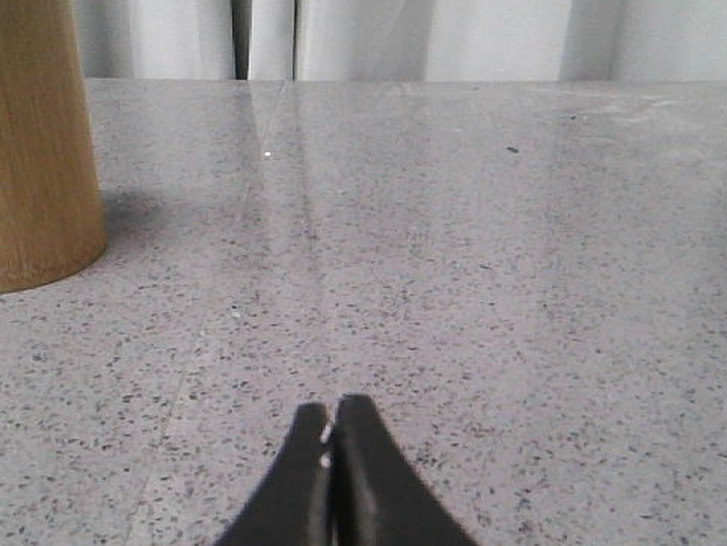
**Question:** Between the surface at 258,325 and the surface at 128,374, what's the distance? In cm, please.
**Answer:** About 5.5 cm

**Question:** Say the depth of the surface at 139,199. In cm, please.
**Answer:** About 40.8 cm

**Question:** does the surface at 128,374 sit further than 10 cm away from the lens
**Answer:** Yes

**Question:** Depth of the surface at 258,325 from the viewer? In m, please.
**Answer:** About 0.295 m

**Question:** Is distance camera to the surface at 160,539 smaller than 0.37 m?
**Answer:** Yes

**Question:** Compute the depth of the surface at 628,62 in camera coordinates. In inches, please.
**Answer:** About 26.4 in

